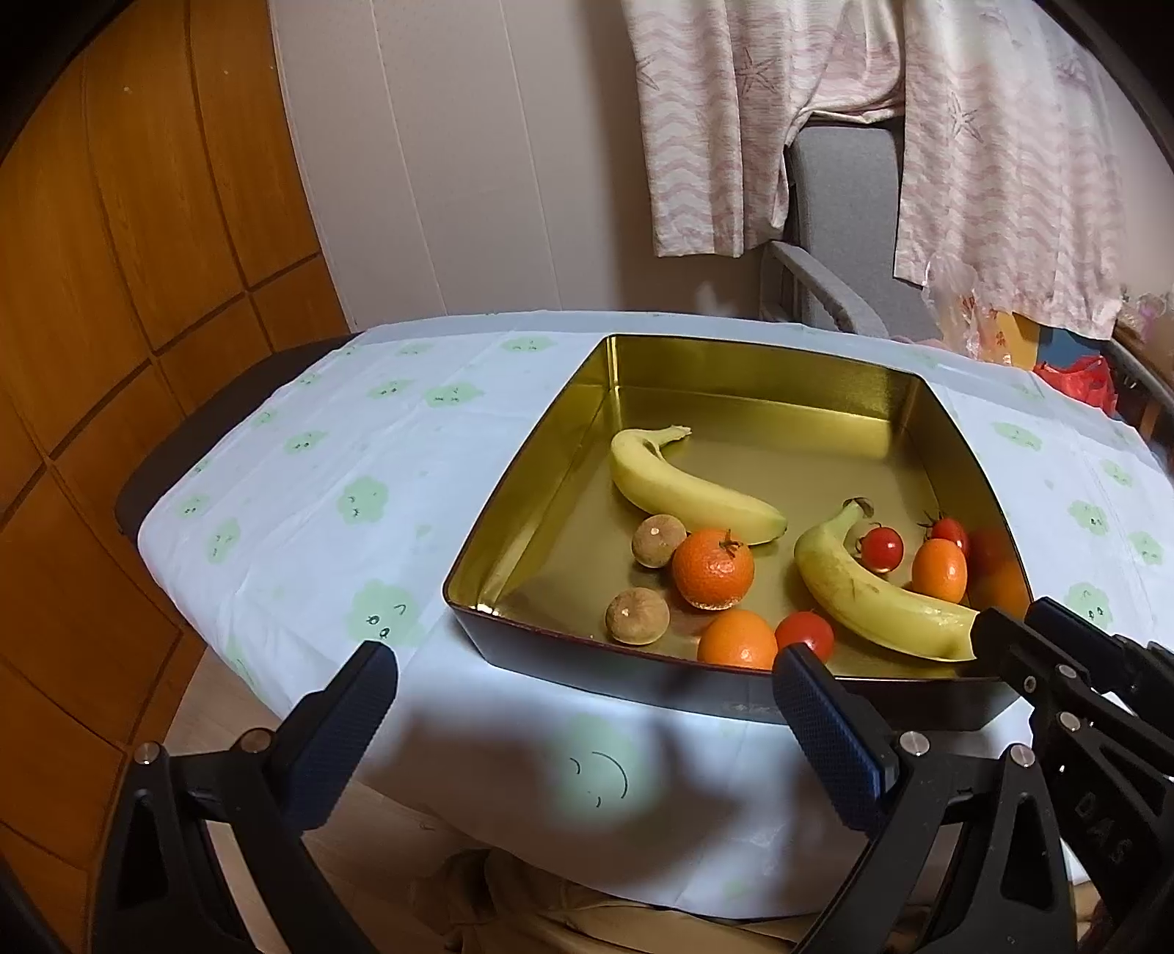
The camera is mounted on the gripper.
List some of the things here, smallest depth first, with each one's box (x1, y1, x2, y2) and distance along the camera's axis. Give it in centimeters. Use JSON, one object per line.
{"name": "yellow banana", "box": [795, 499, 977, 662], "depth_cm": 16.9}
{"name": "small orange fruit", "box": [697, 608, 778, 670], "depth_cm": 17.5}
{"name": "red cherry tomato", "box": [775, 611, 834, 663], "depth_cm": 17.7}
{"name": "small orange fruit", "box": [911, 538, 968, 603], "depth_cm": 18.1}
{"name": "small brown round fruit", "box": [605, 588, 670, 646], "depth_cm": 19.5}
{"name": "small orange fruit", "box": [671, 528, 754, 611], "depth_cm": 19.8}
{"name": "red cherry tomato", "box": [927, 517, 970, 558], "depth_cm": 20.3}
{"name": "red cherry tomato", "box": [860, 526, 904, 574], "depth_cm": 20.9}
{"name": "small brown round fruit", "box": [632, 514, 688, 569], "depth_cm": 22.2}
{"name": "gold metal tray", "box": [445, 335, 1027, 728], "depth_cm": 24.2}
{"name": "yellow banana", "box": [610, 426, 787, 545], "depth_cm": 25.2}
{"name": "gray chair", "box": [762, 120, 940, 341], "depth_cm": 79.7}

